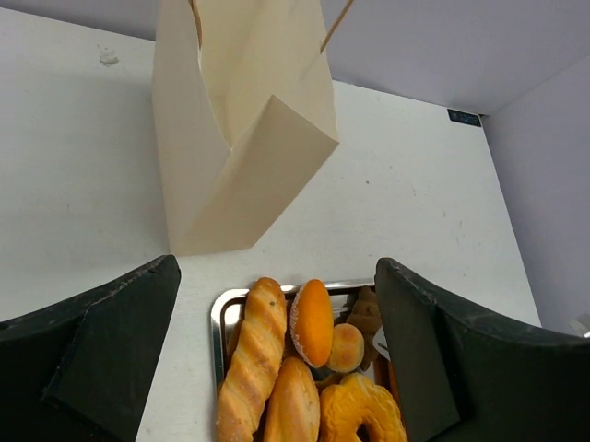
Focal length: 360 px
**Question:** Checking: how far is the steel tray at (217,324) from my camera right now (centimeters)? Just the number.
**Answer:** 47.8

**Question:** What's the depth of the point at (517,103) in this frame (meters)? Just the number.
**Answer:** 0.854

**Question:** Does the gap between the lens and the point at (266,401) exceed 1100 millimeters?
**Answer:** no

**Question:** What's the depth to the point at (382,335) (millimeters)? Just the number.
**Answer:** 508

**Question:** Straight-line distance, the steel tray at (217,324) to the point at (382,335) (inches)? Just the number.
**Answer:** 9.0

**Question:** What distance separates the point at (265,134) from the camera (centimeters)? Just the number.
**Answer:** 26.6

